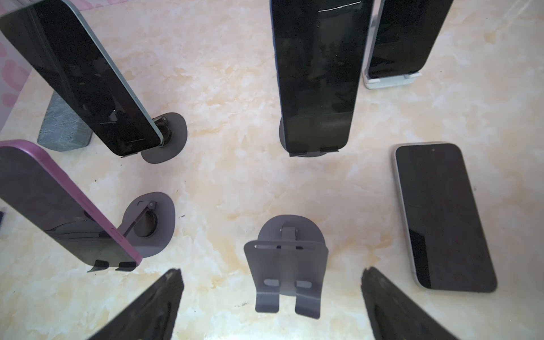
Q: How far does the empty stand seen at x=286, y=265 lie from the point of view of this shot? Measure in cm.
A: 14.6 cm
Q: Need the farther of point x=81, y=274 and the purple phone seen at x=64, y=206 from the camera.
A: point x=81, y=274
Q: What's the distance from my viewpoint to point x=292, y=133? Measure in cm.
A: 20.7 cm
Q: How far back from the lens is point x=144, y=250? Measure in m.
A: 0.256 m
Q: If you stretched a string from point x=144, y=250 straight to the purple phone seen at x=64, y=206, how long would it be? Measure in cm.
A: 12.4 cm
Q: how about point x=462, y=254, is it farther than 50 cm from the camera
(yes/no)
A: no
